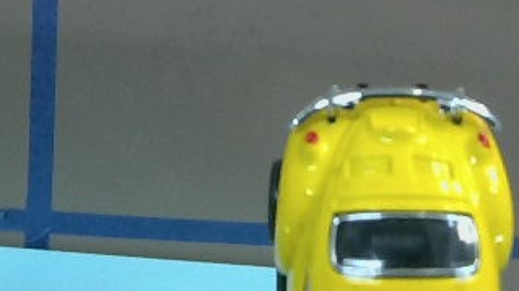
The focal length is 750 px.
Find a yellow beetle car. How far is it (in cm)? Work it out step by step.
Position in the image: (396, 262)
Opposite edges: (285, 279), (498, 279)
Size in the image = 498 - 285 = 213 px
Real size: about 4.2 cm
Distance from the camera = focal length * real size / size in the image = 750 * 4.2 / 213 = 14.8 cm
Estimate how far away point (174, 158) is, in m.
0.32
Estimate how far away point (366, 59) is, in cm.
31.3
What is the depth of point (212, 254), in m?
0.32
